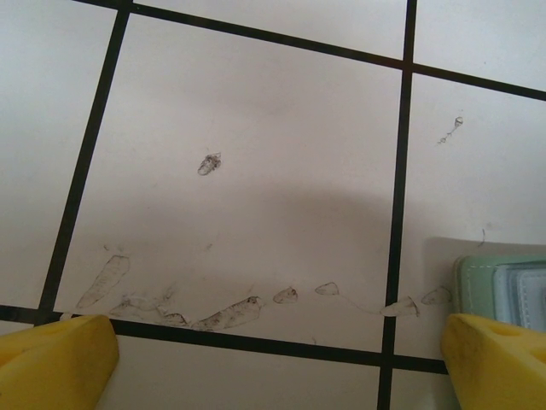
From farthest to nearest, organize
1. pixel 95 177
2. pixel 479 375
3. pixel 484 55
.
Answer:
pixel 484 55 → pixel 95 177 → pixel 479 375

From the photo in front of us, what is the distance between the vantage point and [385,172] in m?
0.112

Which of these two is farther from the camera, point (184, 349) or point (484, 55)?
point (484, 55)

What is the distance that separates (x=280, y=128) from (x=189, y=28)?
46 mm

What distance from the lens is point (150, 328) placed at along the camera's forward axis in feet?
0.312

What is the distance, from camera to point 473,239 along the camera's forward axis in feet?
0.367

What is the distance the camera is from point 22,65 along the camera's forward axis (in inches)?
4.08

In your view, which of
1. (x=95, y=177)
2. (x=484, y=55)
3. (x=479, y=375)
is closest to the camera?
(x=479, y=375)

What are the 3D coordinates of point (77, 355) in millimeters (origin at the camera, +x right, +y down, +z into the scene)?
(-46, 35, 79)

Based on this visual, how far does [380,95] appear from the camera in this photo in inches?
4.61

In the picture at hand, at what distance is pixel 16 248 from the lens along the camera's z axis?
9.4 cm

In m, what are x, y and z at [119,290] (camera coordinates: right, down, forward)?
(-0.043, 0.024, 0.096)

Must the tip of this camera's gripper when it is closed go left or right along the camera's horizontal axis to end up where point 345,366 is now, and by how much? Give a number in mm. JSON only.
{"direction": "right", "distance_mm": 20}

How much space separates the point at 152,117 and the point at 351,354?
0.095 metres

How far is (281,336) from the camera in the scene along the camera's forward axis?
0.325 ft

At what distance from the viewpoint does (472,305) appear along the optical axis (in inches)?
4.11

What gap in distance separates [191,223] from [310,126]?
0.162ft

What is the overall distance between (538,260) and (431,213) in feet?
0.119

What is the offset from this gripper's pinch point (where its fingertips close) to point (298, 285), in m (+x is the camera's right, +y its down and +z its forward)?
(0.007, -0.010, 0.008)

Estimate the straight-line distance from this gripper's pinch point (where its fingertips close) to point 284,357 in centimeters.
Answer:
1.1

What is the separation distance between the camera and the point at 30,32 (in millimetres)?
106

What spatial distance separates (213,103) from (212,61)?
0.015 meters

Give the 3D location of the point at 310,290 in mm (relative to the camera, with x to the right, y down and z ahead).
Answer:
(12, 25, 102)

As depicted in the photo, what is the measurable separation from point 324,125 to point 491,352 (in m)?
0.077

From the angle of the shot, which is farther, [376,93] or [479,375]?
[376,93]

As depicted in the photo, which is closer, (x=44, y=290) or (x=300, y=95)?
(x=44, y=290)

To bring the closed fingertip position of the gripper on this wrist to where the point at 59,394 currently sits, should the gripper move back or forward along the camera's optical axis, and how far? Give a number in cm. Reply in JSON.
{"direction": "back", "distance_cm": 2.0}
